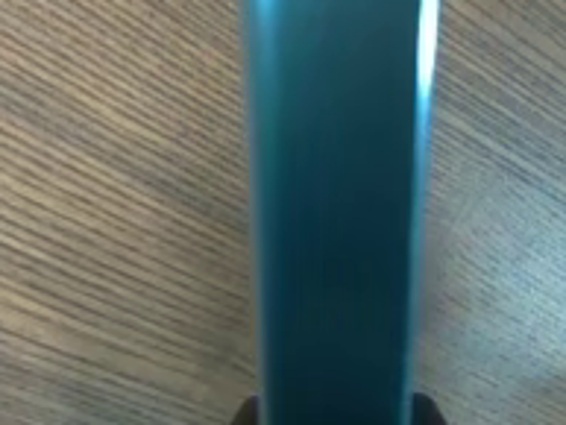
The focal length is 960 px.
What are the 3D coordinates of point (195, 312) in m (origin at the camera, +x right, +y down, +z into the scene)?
(-0.021, 0.024, 0.243)

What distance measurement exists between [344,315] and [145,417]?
200 mm

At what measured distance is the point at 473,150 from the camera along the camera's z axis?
0.825ft

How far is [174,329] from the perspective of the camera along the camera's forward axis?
24.2 centimetres

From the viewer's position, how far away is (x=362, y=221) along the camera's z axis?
54 mm

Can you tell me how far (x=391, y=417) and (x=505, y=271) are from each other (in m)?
0.22

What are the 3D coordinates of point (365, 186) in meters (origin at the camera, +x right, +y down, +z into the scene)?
(0.005, -0.002, 0.053)

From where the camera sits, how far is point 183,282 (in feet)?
0.78

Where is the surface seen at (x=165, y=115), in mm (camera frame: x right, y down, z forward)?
(-27, -23, 221)

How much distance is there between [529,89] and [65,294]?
12.9 cm

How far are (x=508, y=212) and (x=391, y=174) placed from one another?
21.8 centimetres

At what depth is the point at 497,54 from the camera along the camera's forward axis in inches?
9.58

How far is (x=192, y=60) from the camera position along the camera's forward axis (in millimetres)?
218

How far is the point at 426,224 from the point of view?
0.839ft

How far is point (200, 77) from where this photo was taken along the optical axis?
22.0cm

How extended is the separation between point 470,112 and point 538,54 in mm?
24

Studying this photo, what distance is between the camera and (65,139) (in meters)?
0.21
